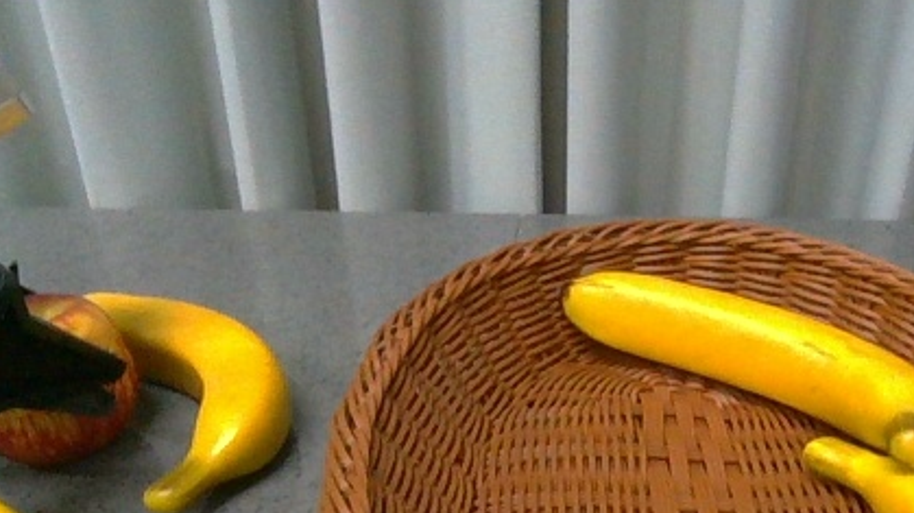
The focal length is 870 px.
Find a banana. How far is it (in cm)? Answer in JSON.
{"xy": [812, 367], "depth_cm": 36.5}
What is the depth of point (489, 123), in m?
0.633
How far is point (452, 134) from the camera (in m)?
0.651
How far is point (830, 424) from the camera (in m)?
0.385
